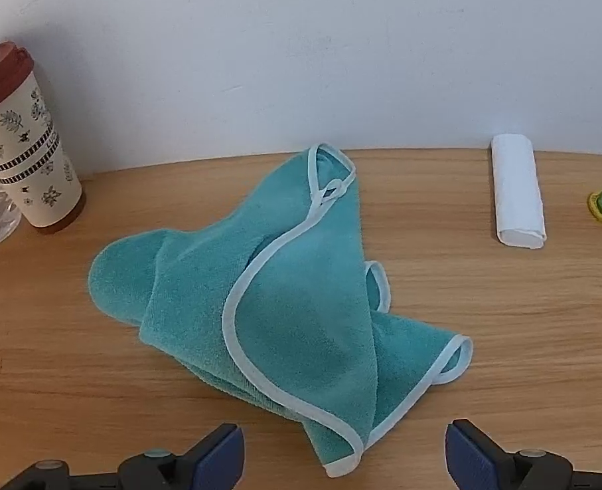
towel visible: True
